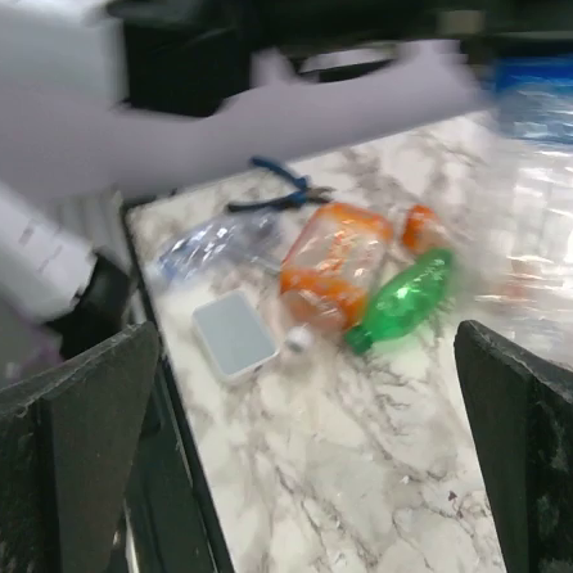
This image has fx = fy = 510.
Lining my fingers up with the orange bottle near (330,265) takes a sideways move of 1.4 cm right.
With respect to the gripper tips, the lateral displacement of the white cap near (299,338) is 2.0 cm left.
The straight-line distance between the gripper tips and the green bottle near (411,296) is 42.8 cm.
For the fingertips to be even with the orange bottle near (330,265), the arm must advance 29.2 cm.
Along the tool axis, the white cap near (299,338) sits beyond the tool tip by 20.4 cm.
